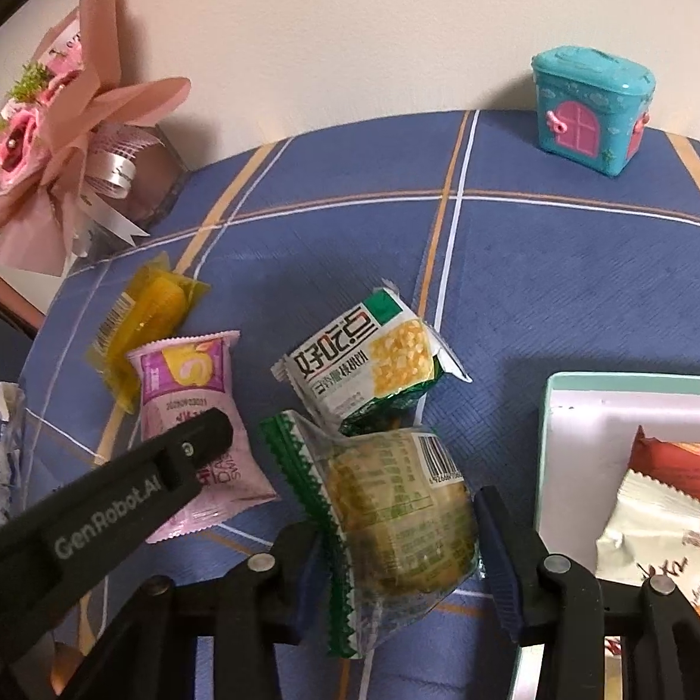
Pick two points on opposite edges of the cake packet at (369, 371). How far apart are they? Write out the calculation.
Physical size ≈ 5.2 cm
Endpoints: (333, 320), (397, 412)
Size in the image = sqrt((397 - 333)^2 + (412 - 320)^2) = 112 px
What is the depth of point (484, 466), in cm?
15.2
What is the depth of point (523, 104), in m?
0.25
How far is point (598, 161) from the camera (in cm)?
19.6
